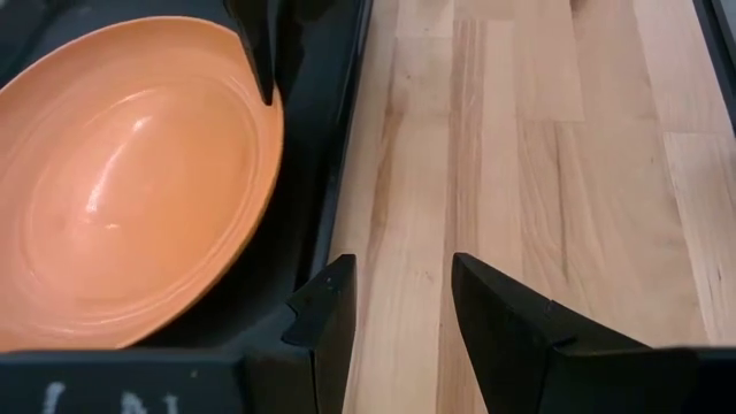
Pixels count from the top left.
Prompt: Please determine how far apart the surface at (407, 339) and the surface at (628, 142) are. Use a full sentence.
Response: Measured in 3D, the distance from the surface at (407, 339) to the surface at (628, 142) is 191 mm.

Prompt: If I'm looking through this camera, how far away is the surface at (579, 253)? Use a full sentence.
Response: In this image, the depth of the surface at (579, 253) is roughly 215 mm.

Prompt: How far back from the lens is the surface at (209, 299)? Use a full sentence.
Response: From where the picture was taken, the surface at (209, 299) is about 226 mm away.

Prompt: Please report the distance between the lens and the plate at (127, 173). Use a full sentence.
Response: The picture puts the plate at (127, 173) at a depth of 268 mm.

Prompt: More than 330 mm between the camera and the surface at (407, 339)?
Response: No.

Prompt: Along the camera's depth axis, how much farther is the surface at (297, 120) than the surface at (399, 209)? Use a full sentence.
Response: From the camera, the surface at (297, 120) is more distant than the surface at (399, 209) by 36 mm.

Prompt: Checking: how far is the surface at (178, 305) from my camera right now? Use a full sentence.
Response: From the viewpoint of this photo, the surface at (178, 305) is 194 mm away.

